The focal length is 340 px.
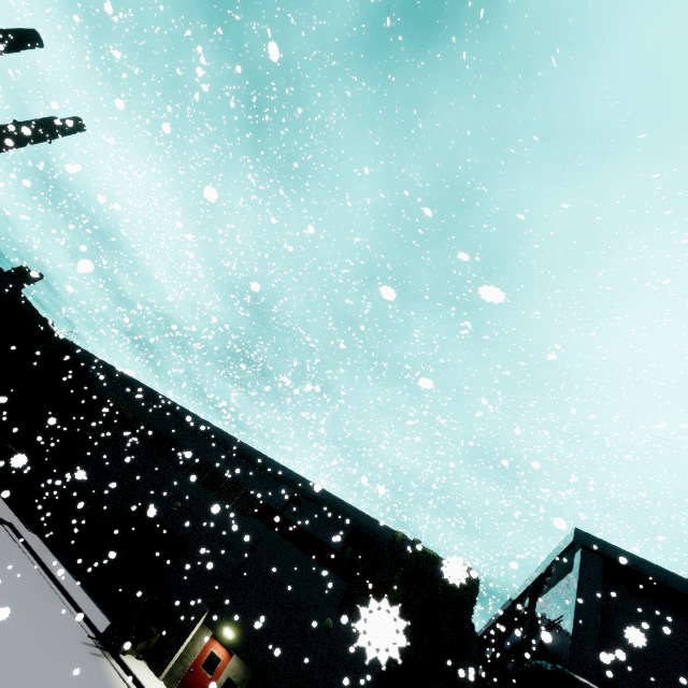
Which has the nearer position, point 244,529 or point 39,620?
point 39,620

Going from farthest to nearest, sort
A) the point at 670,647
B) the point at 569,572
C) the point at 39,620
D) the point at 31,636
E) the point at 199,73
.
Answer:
1. the point at 569,572
2. the point at 670,647
3. the point at 39,620
4. the point at 31,636
5. the point at 199,73

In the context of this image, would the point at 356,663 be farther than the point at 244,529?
No

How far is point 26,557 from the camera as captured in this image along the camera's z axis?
1725 cm

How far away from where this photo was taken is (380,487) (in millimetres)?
7141

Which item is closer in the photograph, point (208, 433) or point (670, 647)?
point (670, 647)

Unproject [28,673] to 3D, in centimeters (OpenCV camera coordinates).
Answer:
(-883, 922, 962)

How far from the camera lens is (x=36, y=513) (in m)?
22.0

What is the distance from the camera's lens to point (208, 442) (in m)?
24.9

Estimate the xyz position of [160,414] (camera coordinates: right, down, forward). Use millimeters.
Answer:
(-14486, 5565, 27188)

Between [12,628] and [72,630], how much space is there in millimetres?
4158

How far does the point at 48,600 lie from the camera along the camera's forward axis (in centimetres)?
1489

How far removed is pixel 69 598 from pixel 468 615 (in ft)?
61.5

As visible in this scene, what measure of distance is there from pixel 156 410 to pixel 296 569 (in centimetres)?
1706

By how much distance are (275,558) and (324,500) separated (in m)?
3.94

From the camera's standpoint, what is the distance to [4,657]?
372 inches

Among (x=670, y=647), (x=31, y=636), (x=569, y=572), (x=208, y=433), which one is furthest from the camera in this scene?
(x=208, y=433)

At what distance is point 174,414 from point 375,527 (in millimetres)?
17381

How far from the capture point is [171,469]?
23500mm

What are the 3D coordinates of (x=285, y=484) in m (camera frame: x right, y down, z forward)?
(-3.71, 8.88, 21.77)

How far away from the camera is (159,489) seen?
884 inches

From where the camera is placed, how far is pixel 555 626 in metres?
19.7

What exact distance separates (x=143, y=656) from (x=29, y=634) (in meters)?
6.69
